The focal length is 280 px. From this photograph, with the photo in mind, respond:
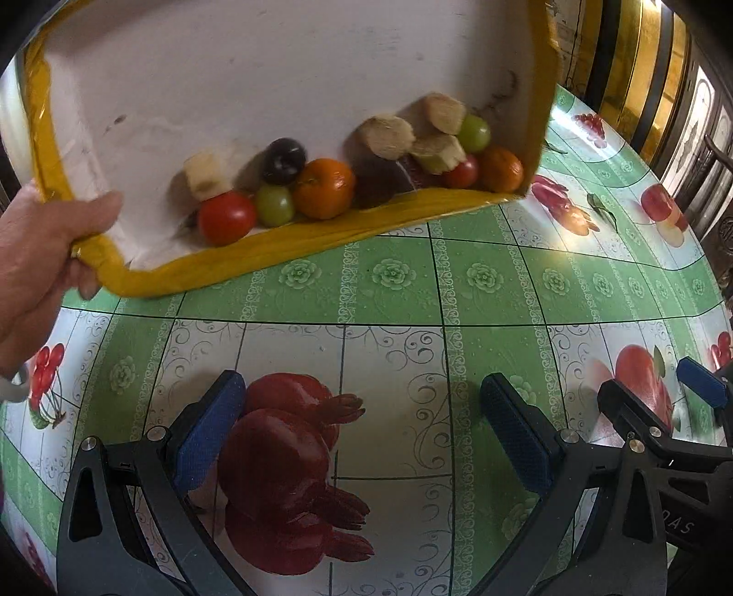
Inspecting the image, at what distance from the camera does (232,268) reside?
0.144 m

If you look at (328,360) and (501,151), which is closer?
(328,360)

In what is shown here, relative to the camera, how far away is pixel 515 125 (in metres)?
0.155

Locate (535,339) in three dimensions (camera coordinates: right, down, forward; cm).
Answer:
(8.8, 2.1, 12.5)

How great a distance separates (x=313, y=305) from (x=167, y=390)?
0.086 meters

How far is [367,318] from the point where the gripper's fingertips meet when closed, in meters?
0.026

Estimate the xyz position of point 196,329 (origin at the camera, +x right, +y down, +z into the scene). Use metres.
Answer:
(-0.086, 0.016, 0.127)

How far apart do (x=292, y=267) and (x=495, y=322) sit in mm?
110

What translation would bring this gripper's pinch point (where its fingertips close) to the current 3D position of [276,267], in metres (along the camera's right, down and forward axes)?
(-0.048, -0.053, 0.020)

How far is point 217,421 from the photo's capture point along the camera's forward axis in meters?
0.081

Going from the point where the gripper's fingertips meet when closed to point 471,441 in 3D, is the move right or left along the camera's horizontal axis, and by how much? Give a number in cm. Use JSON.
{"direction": "right", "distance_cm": 4.4}

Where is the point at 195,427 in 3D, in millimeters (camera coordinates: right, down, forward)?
(-50, 38, 67)

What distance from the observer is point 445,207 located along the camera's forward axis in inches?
6.69

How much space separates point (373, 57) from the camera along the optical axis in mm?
114

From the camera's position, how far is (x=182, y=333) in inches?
4.97

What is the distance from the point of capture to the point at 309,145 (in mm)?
146

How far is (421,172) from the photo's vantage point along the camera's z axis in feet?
0.553

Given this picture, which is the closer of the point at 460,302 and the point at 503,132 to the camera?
the point at 460,302

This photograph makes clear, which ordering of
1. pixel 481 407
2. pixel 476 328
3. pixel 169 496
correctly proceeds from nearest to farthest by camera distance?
pixel 169 496
pixel 481 407
pixel 476 328

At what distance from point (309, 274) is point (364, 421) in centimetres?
8.0

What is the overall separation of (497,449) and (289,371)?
95 mm

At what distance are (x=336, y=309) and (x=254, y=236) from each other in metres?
0.068

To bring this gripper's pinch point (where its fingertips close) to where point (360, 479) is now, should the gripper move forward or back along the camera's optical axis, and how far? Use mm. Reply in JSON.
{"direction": "back", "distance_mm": 39}

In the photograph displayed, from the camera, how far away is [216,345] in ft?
0.402

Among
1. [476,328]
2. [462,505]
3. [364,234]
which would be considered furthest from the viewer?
[364,234]

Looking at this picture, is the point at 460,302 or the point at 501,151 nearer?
the point at 460,302

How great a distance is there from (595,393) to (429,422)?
96 millimetres
